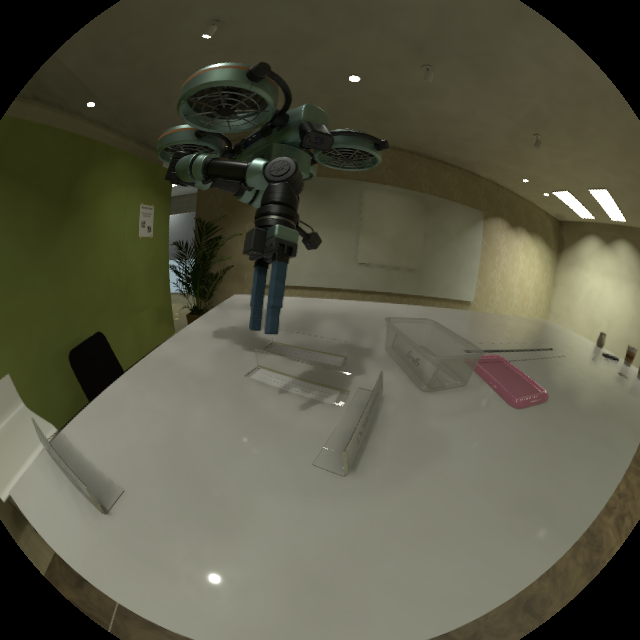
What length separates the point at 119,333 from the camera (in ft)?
4.37

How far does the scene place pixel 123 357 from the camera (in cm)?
137.4

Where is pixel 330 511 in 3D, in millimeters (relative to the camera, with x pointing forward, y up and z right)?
(183, -206, 11)

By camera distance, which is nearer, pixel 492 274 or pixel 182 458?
pixel 182 458

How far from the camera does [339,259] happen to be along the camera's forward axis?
106.85 inches

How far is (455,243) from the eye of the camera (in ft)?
8.69

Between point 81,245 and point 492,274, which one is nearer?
point 81,245

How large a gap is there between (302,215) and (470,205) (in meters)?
2.43

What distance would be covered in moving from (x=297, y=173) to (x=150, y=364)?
19.66 inches

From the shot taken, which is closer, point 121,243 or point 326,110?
point 121,243

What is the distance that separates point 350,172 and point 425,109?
4.150ft

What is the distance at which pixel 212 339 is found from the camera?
585mm

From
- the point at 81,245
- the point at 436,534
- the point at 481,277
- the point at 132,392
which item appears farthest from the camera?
the point at 481,277

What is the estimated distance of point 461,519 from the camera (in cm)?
15.0

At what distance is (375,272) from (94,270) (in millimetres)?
2898

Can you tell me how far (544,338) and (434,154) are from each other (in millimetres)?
2718

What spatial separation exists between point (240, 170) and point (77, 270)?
153.2cm

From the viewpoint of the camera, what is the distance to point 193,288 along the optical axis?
2171 millimetres

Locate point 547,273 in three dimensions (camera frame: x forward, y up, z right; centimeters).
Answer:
(279.7, 91.6, 448.1)

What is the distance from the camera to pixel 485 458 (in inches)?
9.09

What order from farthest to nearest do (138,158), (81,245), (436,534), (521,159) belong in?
(521,159) > (138,158) > (81,245) > (436,534)

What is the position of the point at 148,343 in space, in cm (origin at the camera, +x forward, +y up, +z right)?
(174.0, -22.5, -164.5)

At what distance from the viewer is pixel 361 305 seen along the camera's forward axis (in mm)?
1077
